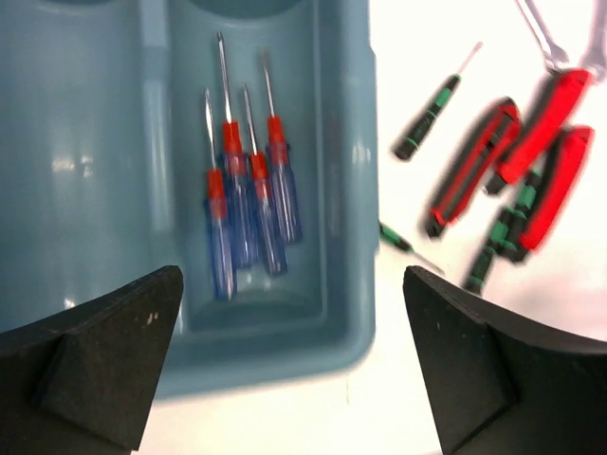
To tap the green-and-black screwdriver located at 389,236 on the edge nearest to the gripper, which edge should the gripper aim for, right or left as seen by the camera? left
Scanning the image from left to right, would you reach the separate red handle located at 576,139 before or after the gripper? after
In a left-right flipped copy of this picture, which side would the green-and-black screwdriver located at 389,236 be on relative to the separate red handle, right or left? right
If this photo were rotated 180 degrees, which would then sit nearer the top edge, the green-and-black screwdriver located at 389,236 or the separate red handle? the green-and-black screwdriver
